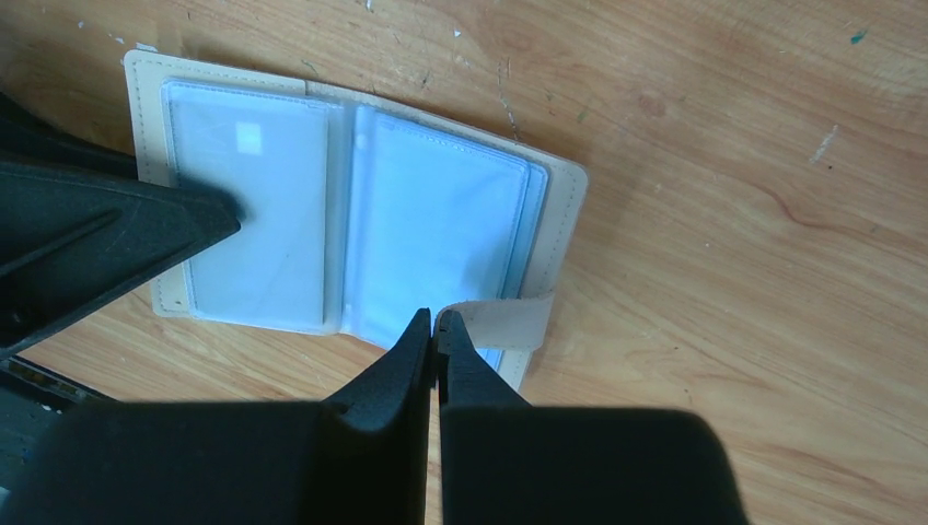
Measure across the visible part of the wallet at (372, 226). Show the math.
Physical size ≈ 16.0 cm
Edge pixels: (139, 178), (561, 265)
Apparent size = √((561 - 139)² + (265 - 178)²) = 431 px
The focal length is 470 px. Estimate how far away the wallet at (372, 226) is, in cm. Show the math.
Distance from the camera = focal length × physical size / apparent size = 470 × 16.0 / 431 = 17.4 cm
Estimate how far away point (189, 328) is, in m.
0.23
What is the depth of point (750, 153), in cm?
14.3
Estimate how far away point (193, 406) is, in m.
0.03
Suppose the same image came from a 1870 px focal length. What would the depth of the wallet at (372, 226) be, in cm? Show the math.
Distance from the camera = focal length × physical size / apparent size = 1870 × 16.0 / 431 = 69.4 cm
